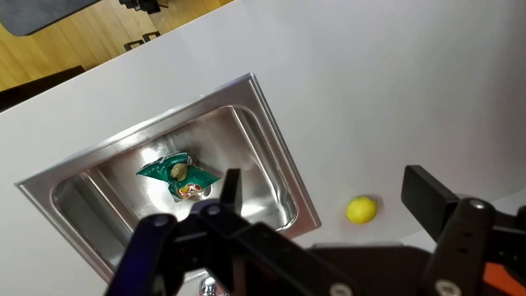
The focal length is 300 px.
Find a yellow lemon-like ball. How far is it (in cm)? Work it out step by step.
Position in the image: (360, 213)
Edge pixels: (346, 210), (375, 210)
Apparent size = 375 - 346 = 29 px
Physical size ≈ 5.8 cm
Distance = focal length · physical size / apparent size = 300 · 5.8 / 29 = 60.0 cm
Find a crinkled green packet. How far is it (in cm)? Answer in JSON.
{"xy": [198, 179], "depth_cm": 64.9}
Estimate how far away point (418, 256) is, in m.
0.089
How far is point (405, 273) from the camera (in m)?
0.083
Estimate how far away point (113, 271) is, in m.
0.650
